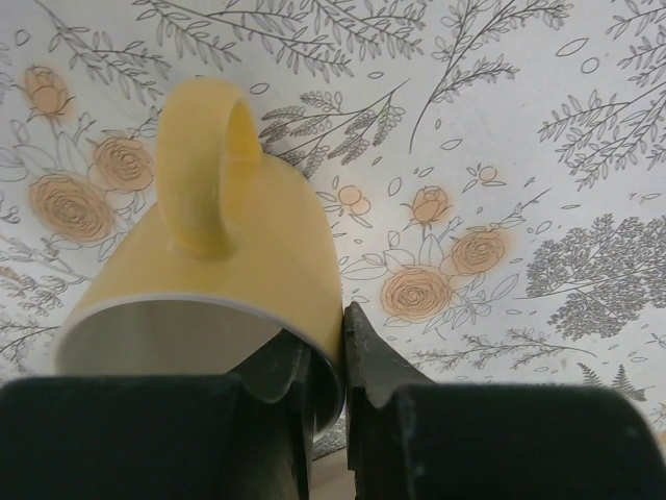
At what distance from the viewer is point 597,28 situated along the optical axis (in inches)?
5.93

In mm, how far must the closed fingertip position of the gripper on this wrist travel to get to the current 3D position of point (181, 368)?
59

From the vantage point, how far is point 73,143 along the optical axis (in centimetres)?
17.8

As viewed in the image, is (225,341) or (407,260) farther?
(407,260)

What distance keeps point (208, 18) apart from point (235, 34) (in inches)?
0.43

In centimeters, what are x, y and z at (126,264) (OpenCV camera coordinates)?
(-5.0, 0.2, 9.8)

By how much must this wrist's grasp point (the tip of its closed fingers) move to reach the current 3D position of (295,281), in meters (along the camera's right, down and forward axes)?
(-0.008, -0.012, -0.044)

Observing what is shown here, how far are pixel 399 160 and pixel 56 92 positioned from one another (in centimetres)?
14.7

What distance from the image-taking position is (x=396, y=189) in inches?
7.47

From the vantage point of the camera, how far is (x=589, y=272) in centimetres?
21.6

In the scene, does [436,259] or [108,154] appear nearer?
[108,154]

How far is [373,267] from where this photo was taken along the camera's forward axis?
0.216 m

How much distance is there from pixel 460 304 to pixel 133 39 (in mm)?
201

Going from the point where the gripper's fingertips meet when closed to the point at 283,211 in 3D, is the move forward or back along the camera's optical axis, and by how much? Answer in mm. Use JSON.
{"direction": "back", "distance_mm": 19}

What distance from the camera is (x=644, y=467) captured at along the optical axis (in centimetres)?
3.0

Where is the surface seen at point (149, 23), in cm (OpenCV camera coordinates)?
(-7.0, -8.7, 15.1)

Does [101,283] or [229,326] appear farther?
[229,326]

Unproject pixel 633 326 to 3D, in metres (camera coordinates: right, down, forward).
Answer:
(0.178, 0.043, 0.239)

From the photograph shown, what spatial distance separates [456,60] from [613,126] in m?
0.076

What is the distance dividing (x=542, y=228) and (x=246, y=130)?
0.151 m

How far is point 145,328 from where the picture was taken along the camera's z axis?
0.144 meters

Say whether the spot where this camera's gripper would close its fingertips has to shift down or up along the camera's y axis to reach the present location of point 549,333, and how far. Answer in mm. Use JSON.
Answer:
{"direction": "down", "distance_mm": 29}

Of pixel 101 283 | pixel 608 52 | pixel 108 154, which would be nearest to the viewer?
pixel 101 283

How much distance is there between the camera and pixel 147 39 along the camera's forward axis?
0.154 m

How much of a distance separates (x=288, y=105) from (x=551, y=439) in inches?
6.33

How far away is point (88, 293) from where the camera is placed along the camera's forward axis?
0.101m

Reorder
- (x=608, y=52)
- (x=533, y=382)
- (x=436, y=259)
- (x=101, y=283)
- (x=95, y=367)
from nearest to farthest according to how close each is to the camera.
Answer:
(x=101, y=283) → (x=95, y=367) → (x=608, y=52) → (x=436, y=259) → (x=533, y=382)
